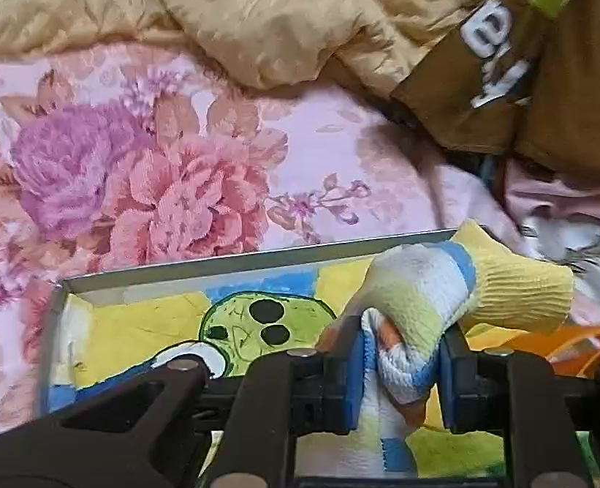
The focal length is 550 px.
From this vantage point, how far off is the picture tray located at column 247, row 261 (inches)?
around 16.7 inches
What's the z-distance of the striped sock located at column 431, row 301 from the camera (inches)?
around 5.3 inches
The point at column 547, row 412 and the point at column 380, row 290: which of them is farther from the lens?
the point at column 380, row 290
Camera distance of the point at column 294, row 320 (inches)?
around 15.9 inches
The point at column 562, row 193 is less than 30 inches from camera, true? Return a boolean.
true
